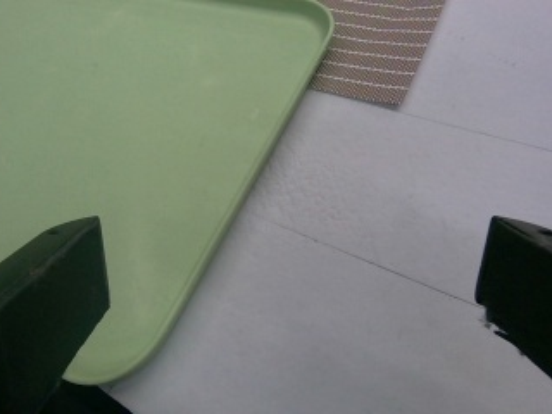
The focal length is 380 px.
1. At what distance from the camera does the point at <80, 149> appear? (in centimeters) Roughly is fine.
~24 centimeters
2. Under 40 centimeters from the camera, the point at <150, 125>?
Yes
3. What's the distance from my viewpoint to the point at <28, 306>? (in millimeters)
~60 millimeters
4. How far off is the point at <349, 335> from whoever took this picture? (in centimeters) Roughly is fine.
~17 centimeters
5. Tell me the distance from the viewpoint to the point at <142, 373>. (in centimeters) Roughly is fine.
~17 centimeters
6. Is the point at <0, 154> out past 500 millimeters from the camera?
No
